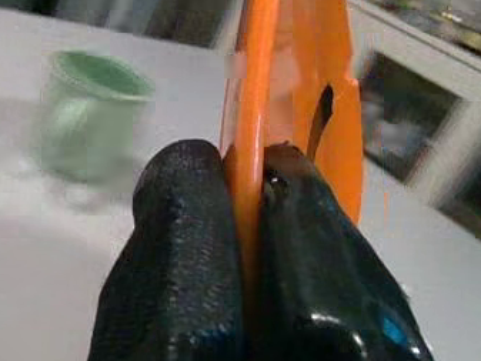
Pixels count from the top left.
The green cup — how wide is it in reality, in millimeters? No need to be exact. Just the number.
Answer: 72
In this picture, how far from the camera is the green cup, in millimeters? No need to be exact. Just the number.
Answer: 440
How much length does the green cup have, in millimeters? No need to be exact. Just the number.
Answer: 111
